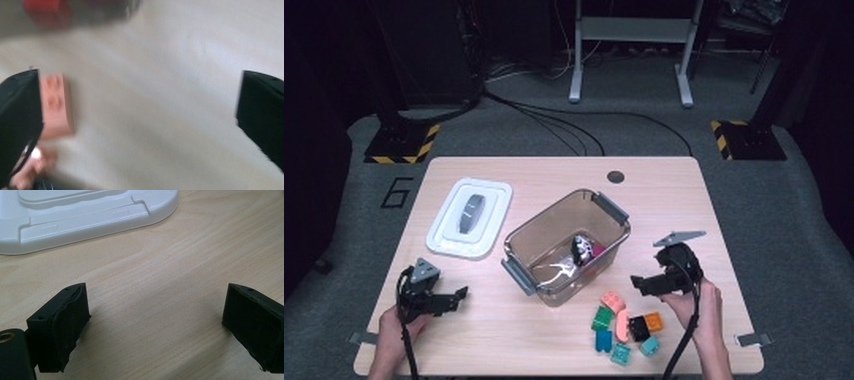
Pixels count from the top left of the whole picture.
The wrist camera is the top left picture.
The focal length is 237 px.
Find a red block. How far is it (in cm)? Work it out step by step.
Position in the image: (46, 6)
Endpoints: (23, 6), (70, 6)
Span in the image = 70 - 23 = 47 px
Real span ≈ 3.7 cm
Depth = focal length * real span / span in the image = 237 * 3.7 / 47 = 18.7 cm
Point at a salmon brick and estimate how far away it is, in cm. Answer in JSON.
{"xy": [58, 105], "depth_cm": 17.4}
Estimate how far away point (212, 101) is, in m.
0.187
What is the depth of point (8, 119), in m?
0.067
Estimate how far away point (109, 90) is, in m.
0.198
